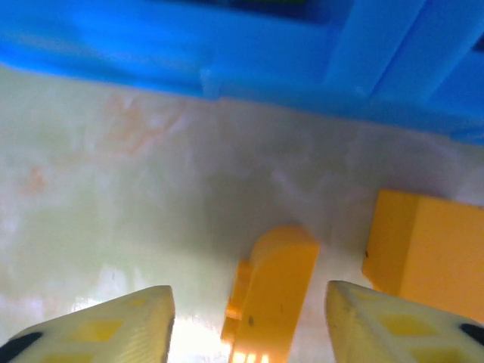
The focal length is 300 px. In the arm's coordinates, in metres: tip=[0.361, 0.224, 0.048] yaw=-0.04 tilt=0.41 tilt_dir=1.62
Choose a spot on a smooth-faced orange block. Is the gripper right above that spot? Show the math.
Smooth-faced orange block: at (265, 305)
Spot straight below the gripper: (250, 290)
Error right in the picture ~ 0.005 m
Error up in the picture ~ -0.005 m
Picture right, in the arm's axes = (cos(yaw), sin(yaw)) = (cos(-0.04), sin(-0.04)) = (0.999, -0.040)
Picture up, in the arm's axes = (-sin(yaw), cos(yaw)) = (0.040, 0.999)
Move = error right * picture right + error up * picture up = 0.005 * (0.999, -0.040) + (-0.005) * (0.040, 0.999) = (0.005, -0.005) m
Goal = tip + move = (0.361, 0.224) + (0.005, -0.005) = (0.366, 0.219) m
Distance to move = sqrt(0.005**2 + (-0.005)**2) = 0.007 m
Lined up (within 0.02 m)? 0.007 < 0.02, so yes
